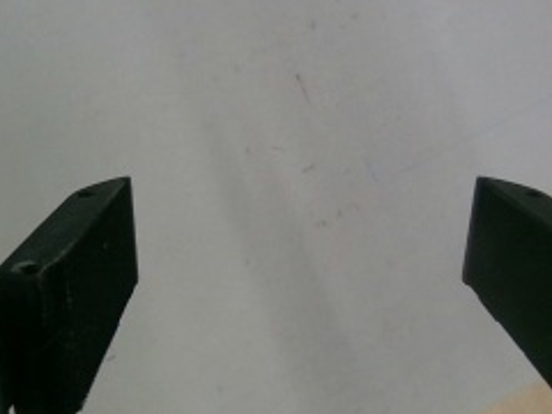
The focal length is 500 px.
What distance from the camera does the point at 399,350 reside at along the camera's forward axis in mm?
247

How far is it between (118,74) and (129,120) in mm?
23

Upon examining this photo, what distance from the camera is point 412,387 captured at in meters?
0.25

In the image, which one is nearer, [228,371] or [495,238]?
[495,238]

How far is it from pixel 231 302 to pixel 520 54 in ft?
0.63

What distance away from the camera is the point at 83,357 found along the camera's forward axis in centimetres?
7.7

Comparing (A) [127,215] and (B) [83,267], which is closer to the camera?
(B) [83,267]

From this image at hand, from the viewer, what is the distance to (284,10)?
0.794 feet

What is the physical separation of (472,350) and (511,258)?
17.8 centimetres

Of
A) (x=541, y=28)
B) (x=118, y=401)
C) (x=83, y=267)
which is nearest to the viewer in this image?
(x=83, y=267)

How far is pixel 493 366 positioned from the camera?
0.825 ft

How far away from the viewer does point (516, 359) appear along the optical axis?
253 millimetres

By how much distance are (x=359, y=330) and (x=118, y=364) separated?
0.12 metres

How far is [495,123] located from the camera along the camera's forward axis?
253 mm

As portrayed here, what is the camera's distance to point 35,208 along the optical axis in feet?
0.75

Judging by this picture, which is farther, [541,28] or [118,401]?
[541,28]

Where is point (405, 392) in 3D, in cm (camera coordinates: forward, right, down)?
(24.7, 6.2, 8.9)

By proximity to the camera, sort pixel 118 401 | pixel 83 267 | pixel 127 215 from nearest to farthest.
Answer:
1. pixel 83 267
2. pixel 127 215
3. pixel 118 401

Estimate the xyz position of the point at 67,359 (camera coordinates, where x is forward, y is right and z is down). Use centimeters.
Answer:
(7.2, -3.0, 2.2)

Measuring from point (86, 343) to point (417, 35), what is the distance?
0.740 ft

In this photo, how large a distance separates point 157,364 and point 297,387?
67 millimetres

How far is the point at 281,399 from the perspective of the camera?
24.1 centimetres

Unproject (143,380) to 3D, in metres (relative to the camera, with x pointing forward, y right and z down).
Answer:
(0.234, -0.062, 0.081)
